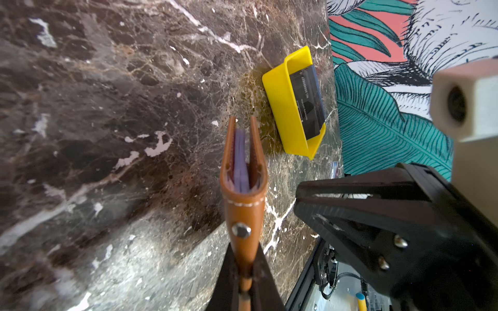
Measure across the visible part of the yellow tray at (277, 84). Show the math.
Physical size ≈ 11.9 cm
Edges: (284, 58), (304, 155)
Size in pixels = √((304 - 284)² + (155 - 58)²) = 99 px
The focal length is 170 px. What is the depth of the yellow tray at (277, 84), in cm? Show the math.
Distance from the camera = focal length · physical size / size in pixels = 170 · 11.9 / 99 = 20.4 cm
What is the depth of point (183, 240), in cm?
13.9
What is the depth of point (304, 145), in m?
0.23
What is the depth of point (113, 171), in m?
0.11
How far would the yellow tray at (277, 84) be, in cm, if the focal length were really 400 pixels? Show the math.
Distance from the camera = focal length · physical size / size in pixels = 400 · 11.9 / 99 = 48.1 cm
